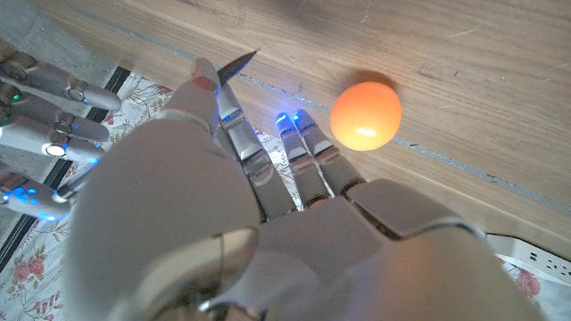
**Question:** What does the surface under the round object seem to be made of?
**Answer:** Wood, or a wood-look material.

**Question:** Given point (x=89, y=29) and point (x=431, y=45), return the one farther from the camera.
**Answer:** point (x=89, y=29)

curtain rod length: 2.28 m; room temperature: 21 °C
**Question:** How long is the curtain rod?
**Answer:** 2.28 m

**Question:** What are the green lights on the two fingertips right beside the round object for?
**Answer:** The lights on those two fingertips are blue, not green, and the photo doesn't show what they're for.

**Question:** How far apart, point to point, are the orange ball near (x=366, y=117) and point (x=89, y=29)? (in cm)
**Answer:** 69.1 centimeters

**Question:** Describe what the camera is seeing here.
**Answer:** A pale robotic hand with jointed metallic fingers reaches over a wooden surface, close to a round, shiny orange object. More robotic fingers with small glowing lights come in from the left. Parts of a floral-patterned covering and a white power strip show around the edges.

